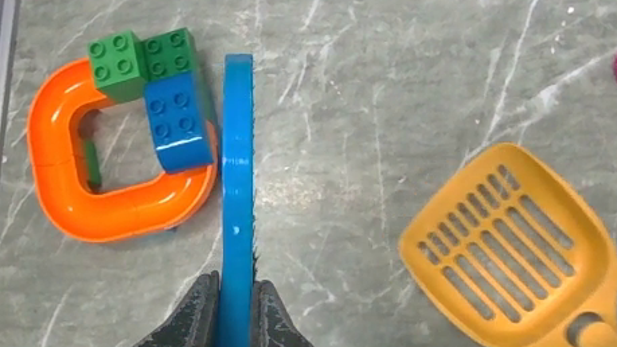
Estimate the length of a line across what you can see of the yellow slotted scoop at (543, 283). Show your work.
True size ≈ 9.7 cm
Endpoints: (482, 345), (602, 224)
Apparent size = √((602 − 482)² + (345 − 224)²) = 170 px
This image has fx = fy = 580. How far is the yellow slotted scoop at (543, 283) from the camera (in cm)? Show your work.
Distance from the camera = focal length × true size / apparent size = 580 × 9.7 / 170 = 33.1 cm
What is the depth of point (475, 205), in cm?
35.7
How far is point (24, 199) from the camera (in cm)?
44.1
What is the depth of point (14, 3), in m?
0.469
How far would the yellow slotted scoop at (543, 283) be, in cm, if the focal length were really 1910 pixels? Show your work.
Distance from the camera = focal length × true size / apparent size = 1910 × 9.7 / 170 = 109.0 cm
